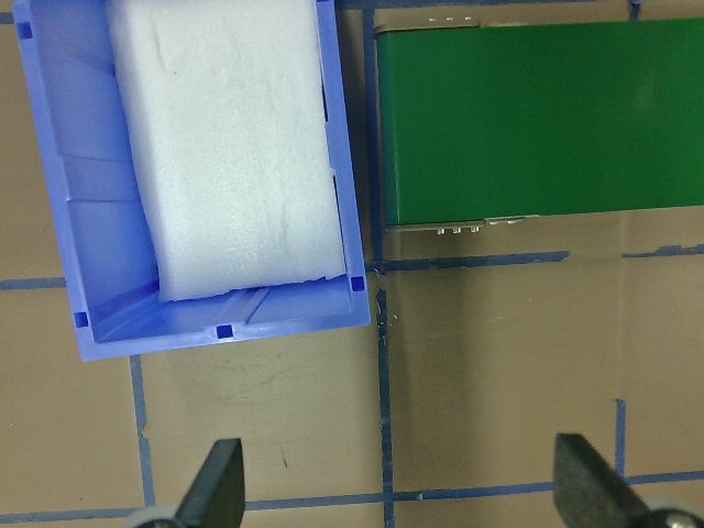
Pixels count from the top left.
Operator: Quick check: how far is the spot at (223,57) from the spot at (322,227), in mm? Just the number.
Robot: 164
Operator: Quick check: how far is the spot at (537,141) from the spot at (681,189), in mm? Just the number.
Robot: 127
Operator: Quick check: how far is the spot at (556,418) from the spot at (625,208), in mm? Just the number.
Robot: 226
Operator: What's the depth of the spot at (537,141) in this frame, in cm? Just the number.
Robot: 40.6
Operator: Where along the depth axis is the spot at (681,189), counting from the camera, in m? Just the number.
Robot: 0.414
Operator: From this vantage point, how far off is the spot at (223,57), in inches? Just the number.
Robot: 16.8
